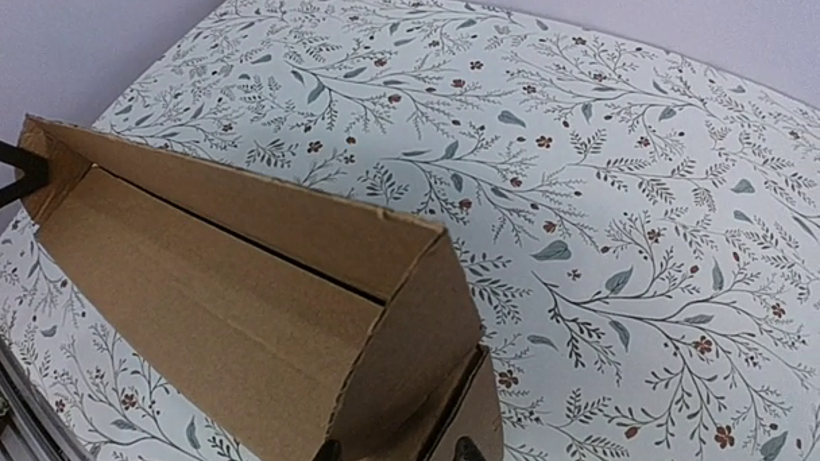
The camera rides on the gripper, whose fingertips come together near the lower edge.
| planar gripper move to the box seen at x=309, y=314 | 26 mm left, 1 mm up. |
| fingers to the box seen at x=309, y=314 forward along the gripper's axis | 54 mm. |
